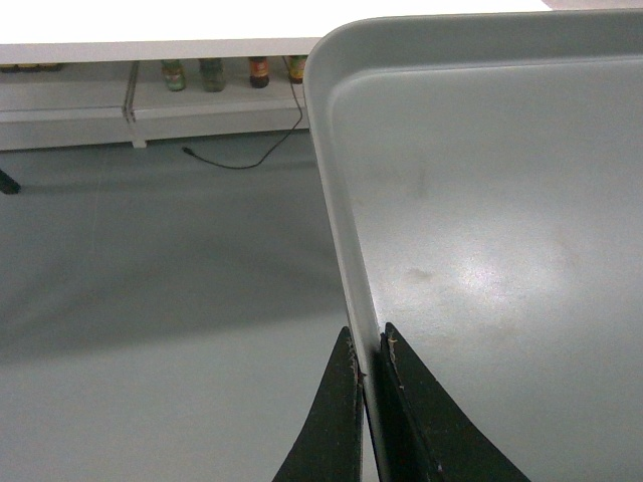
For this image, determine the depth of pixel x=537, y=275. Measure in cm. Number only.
11.4
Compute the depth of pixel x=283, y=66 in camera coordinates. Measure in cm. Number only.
145.6
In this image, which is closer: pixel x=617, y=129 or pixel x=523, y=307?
pixel x=523, y=307
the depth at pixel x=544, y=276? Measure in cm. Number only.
11.4
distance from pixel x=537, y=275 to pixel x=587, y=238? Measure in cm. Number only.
2.4
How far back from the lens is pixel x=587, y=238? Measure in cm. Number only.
12.2
